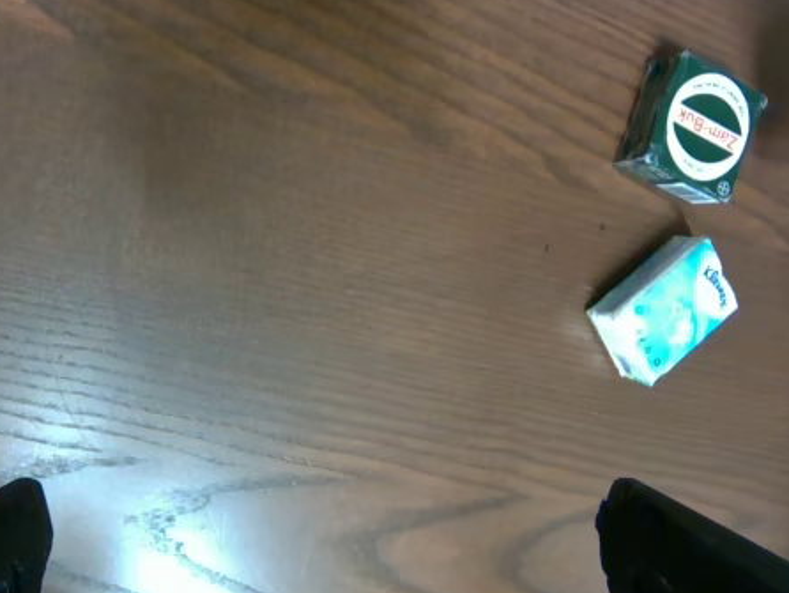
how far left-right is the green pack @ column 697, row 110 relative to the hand Something like 0.203m to the right.
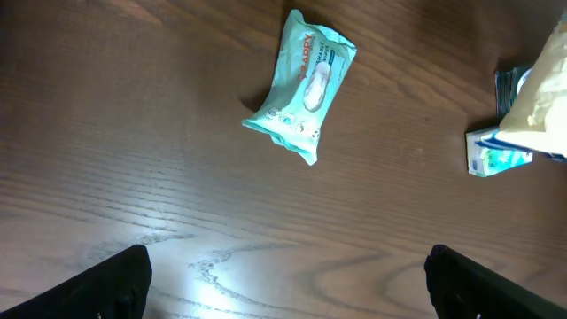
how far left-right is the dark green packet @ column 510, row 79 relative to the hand Something like 0.268m to the right.
